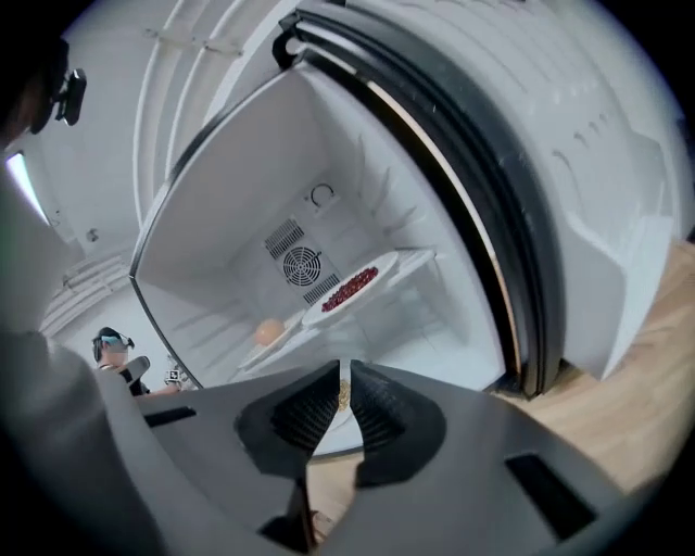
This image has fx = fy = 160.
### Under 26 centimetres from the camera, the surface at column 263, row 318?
no

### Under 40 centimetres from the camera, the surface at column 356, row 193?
yes

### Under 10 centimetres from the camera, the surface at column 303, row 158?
no

